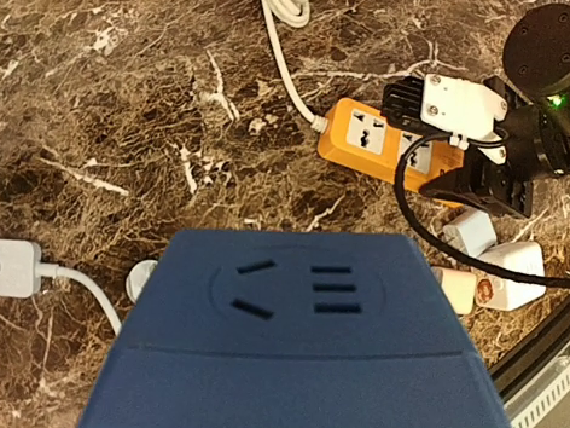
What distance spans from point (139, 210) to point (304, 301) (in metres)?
0.28

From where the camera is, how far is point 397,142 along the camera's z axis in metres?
0.35

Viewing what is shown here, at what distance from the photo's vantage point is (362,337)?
0.06 metres

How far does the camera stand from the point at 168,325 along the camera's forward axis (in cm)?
6.1

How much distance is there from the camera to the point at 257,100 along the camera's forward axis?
1.169 ft

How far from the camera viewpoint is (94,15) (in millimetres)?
323

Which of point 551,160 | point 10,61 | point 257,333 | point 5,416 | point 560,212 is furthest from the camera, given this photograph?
point 560,212

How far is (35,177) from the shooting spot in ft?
0.99

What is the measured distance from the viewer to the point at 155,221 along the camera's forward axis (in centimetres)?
32.6

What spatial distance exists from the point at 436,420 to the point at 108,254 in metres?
0.31

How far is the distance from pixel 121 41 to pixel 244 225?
0.650ft

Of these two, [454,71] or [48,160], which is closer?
[48,160]

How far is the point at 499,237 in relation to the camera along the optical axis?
0.41 meters

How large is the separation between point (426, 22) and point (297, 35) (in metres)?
0.16

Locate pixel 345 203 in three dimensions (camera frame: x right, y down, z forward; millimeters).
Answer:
(55, -9, 370)

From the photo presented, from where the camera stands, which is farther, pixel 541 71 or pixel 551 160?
pixel 551 160

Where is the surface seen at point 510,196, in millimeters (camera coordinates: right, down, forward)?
(171, -13, 283)
